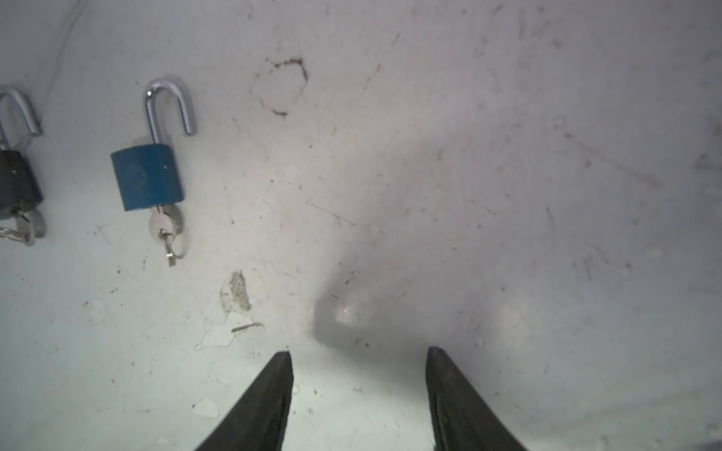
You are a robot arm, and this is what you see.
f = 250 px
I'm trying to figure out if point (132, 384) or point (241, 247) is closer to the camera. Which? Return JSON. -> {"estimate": "point (241, 247)"}
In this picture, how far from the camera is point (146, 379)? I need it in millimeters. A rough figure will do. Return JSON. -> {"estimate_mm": 144}
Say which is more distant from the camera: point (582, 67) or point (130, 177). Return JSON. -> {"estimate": "point (130, 177)"}
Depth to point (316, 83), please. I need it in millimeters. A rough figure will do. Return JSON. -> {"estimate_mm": 93}
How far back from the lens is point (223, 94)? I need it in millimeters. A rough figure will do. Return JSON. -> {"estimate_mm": 103}
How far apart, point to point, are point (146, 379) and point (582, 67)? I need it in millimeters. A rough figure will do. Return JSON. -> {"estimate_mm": 234}
